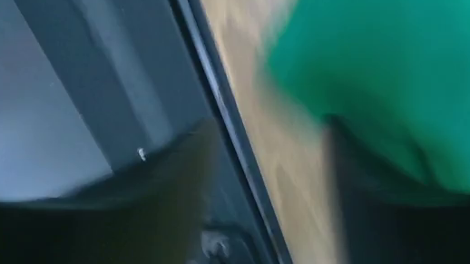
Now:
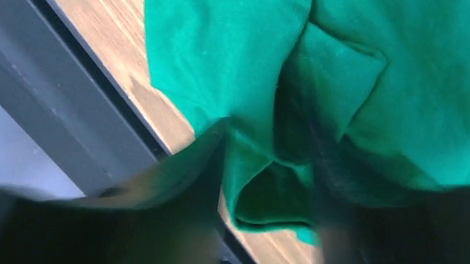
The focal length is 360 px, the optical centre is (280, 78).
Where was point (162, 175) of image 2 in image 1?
on the gripper
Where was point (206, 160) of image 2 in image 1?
on the gripper
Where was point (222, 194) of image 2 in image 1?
on the gripper
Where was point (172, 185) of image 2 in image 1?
on the gripper
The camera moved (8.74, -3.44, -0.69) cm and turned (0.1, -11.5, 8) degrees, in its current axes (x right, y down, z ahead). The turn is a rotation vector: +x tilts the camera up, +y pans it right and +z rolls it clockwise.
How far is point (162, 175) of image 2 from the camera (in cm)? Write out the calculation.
Same point in image 1: it moves with the camera, so can't triangulate
Depth by eye ≈ 8.6 cm
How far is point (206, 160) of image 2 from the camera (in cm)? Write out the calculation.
Same point in image 1: it moves with the camera, so can't triangulate
Depth by eye ≈ 9.8 cm
